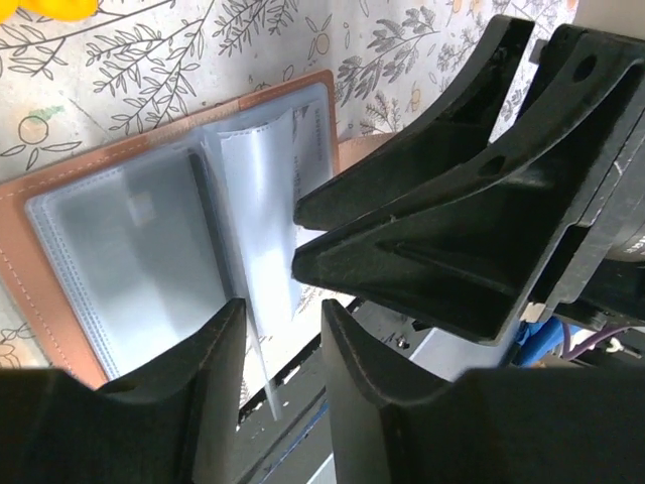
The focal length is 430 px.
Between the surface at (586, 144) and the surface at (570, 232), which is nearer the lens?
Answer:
the surface at (586, 144)
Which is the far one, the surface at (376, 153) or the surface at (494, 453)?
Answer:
the surface at (376, 153)
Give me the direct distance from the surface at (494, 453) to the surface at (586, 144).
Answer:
roughly 0.122 metres
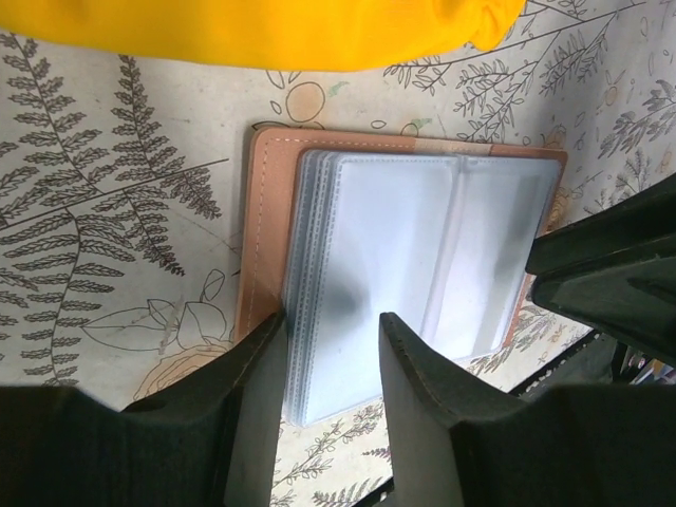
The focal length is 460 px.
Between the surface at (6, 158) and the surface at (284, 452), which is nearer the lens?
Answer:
the surface at (6, 158)
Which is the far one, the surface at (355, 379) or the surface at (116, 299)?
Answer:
the surface at (355, 379)
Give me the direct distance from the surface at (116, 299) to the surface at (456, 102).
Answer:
roughly 0.129 metres
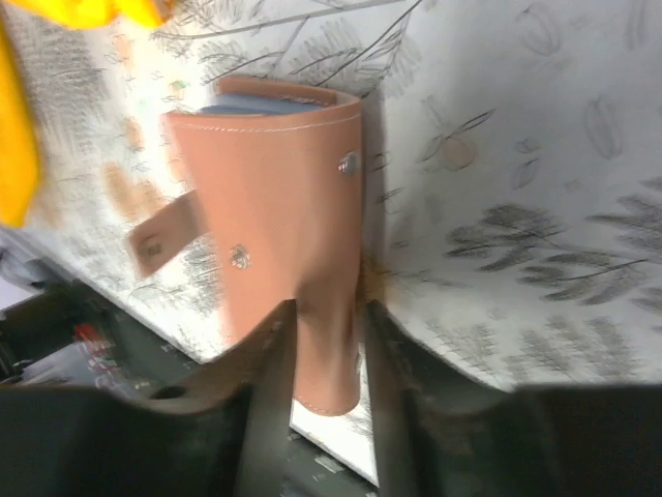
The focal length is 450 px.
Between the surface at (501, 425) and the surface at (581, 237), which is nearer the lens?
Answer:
the surface at (501, 425)
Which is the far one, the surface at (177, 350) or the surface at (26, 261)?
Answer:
the surface at (26, 261)
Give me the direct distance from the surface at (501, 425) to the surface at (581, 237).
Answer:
roughly 0.085 metres
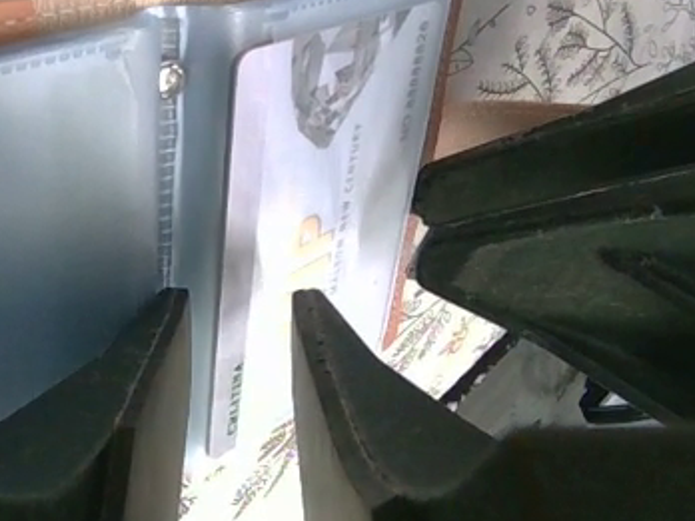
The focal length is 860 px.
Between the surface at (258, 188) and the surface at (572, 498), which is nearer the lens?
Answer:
the surface at (572, 498)
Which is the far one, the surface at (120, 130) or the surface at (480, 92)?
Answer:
the surface at (480, 92)
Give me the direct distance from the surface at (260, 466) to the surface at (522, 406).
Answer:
roughly 0.157 metres
